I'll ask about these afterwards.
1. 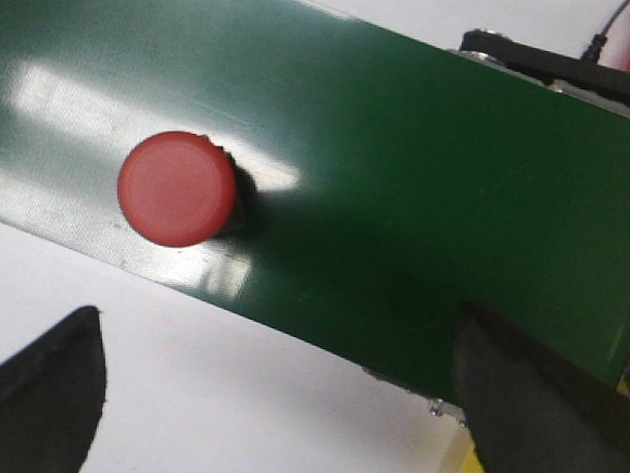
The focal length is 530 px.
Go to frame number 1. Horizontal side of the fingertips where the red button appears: left
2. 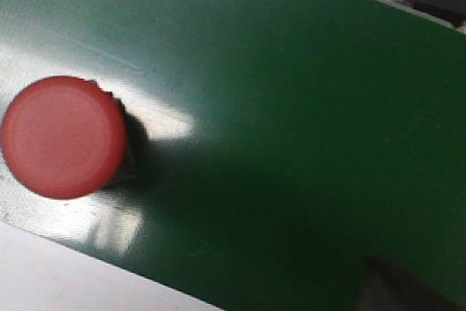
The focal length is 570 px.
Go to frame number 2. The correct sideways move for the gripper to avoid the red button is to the right.
